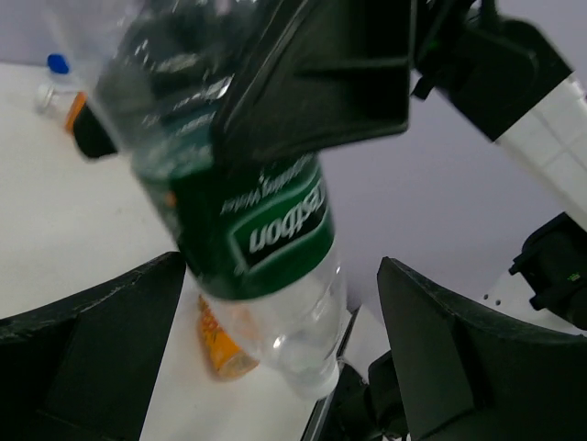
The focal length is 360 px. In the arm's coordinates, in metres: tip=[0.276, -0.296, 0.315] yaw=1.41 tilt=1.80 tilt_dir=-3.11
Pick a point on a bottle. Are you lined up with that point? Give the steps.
Bottle: pixel (267, 230)
Where the gripper would land if it went straight down: (278, 264)
Error right in the image ≈ -0.021 m
Error up in the image ≈ -0.021 m (measured parallel to the ground, though from here the point appears above the landing spot)
Image right, in the arm's axes = (cos(yaw), sin(yaw)) = (cos(1.41), sin(1.41)) = (0.160, 0.987)
Image up, in the arm's axes = (-sin(yaw), cos(yaw)) = (-0.987, 0.160)
Move = error right × image right + error up × image up = -0.021 × (0.160, 0.987) + (-0.021) × (-0.987, 0.160) = (0.017, -0.024) m
Target = tip + move = (0.276, -0.296) + (0.017, -0.024) = (0.293, -0.320) m
Length of the move = √(0.017² + (-0.024)²) = 0.029 m
Lined up (within 0.02 m)? 0.029 ≥ 0.02, so no
